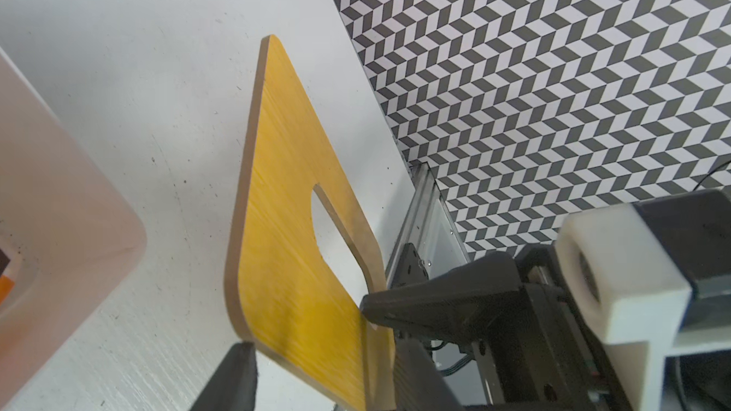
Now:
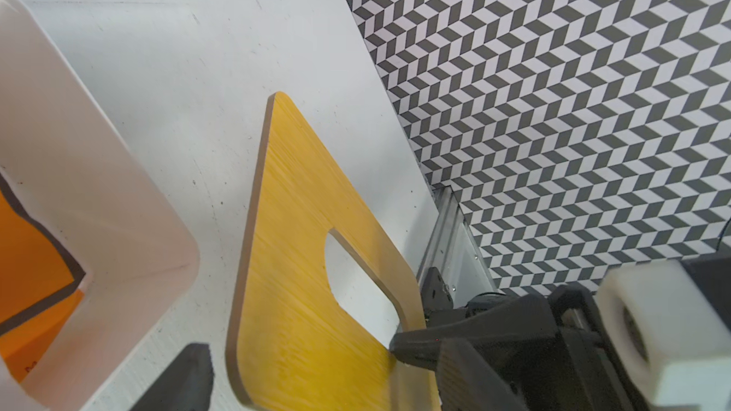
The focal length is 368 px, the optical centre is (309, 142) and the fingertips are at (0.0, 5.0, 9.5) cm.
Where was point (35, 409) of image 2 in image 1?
out of view
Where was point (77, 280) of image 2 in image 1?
out of view
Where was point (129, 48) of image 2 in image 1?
[74, 13]
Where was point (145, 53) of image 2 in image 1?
[93, 19]
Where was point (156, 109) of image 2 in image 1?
[106, 81]
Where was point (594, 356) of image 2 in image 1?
[556, 310]
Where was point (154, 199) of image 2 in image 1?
[89, 176]
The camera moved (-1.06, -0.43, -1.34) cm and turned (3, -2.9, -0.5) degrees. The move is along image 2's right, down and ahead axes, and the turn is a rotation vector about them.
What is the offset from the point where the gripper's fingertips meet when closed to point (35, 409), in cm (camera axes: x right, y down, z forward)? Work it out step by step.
In image 1: out of view, so can't triangulate
Depth ≈ 11.5 cm
Right of the camera ≈ -8.7 cm
Down from the camera ≈ 7.8 cm
From the fingertips = (right, down, depth) - fingertips = (-8.7, 7.8, 11.5) - (0.0, 5.0, 9.5) = (-8.7, 2.8, 2.0) cm
Would the fingertips close on that exact spot? no
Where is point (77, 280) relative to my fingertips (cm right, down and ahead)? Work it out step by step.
In image 1: out of view, so can't triangulate
Depth ≈ 14.2 cm
Right of the camera ≈ -9.1 cm
Down from the camera ≈ 5.0 cm
From the fingertips = (right, down, depth) - fingertips = (-9.1, 5.0, 14.2) - (0.0, 5.0, 9.5) = (-9.1, 0.0, 4.7) cm
Would the fingertips close on that exact spot? no
